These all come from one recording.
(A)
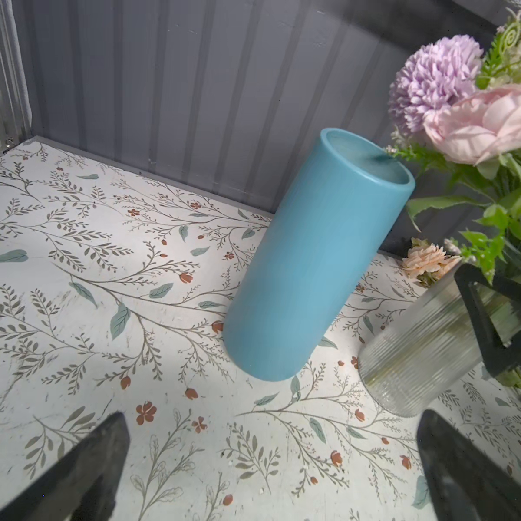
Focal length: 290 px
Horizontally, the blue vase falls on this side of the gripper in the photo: right
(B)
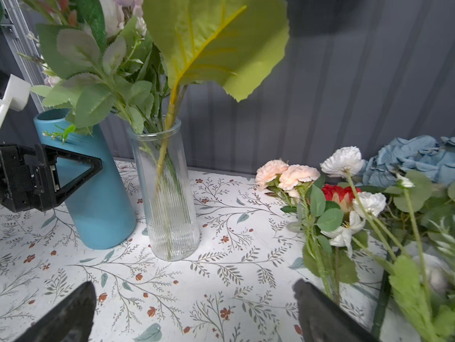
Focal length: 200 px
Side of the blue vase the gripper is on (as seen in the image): right
